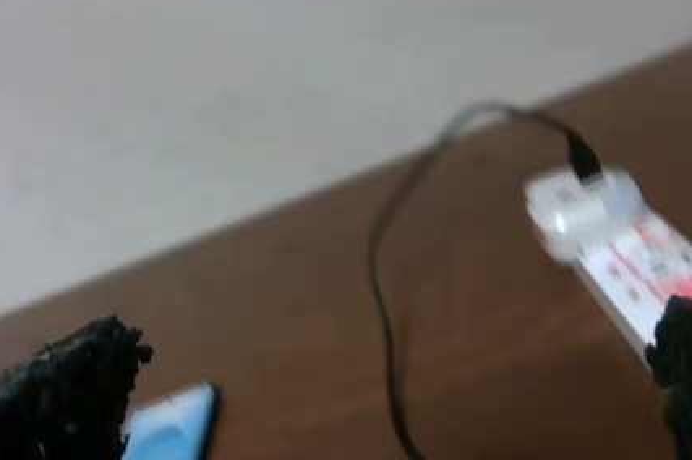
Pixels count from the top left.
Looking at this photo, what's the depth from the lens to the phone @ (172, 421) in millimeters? 369 millimeters.
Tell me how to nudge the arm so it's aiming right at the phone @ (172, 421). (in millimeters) Left by 146 millimeters / down by 246 millimeters.
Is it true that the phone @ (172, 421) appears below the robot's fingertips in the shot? Yes.
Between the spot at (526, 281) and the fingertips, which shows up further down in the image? The fingertips.
